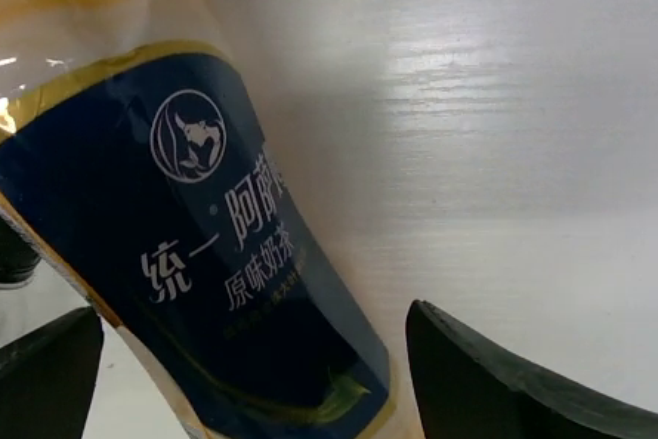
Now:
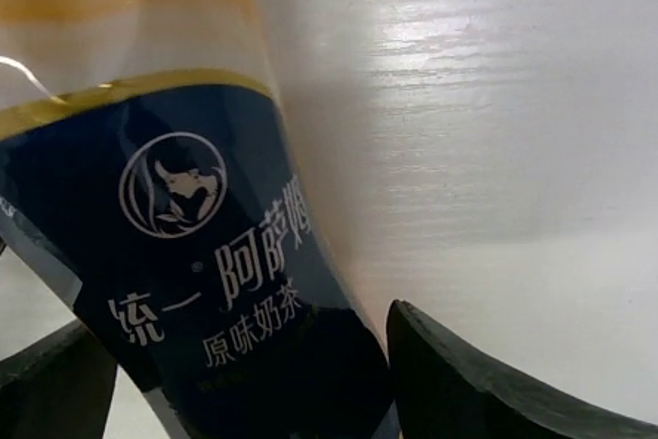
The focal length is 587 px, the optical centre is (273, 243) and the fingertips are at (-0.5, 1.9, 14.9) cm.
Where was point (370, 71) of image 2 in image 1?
[379, 82]
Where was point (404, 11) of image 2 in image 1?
[408, 34]
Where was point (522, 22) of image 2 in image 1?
[521, 41]
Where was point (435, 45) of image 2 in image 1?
[439, 62]
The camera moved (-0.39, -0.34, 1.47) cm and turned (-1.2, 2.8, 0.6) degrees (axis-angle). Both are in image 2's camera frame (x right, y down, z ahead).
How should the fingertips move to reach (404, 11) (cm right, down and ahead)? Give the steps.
In image 1: (408, 34)
Lens distortion: small
Corrected for the turn = (408, 34) rotated by (1.2, -2.8, -0.6) degrees = (377, 21)
Disparity in x = 377 - 404 = -27 px
Pixels from centre = 377 - 273 = 104 px
Depth = (focal length * move right - pixels from centre * move ahead) / disparity = (587 * (-0.39) - 104 * 1.47) / (-27) = (-228.93 - 152.88) / (-27) = -381.81 / (-27) = 14.1 cm
Right of the camera = (x - centre x) * depth / focal length = (404 - 273) * 14.1 / 587 = 3.1 cm
Down from the camera = (y - centre y) * depth / focal length = (11 - 243) * 14.1 / 587 = -5.6 cm
From the fingertips = (right, down, depth) - fingertips = (3.1, -5.6, 14.1) - (-0.5, 1.9, 14.9) = (3.6, -7.5, -0.8) cm
Between the fingers? no
